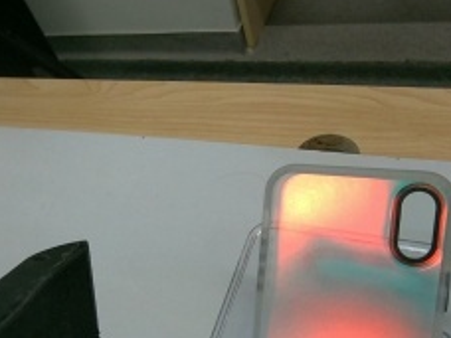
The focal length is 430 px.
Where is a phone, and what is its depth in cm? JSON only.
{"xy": [353, 285], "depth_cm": 16.6}
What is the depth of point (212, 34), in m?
1.458
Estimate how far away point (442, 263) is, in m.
0.159
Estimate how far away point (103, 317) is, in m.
0.264
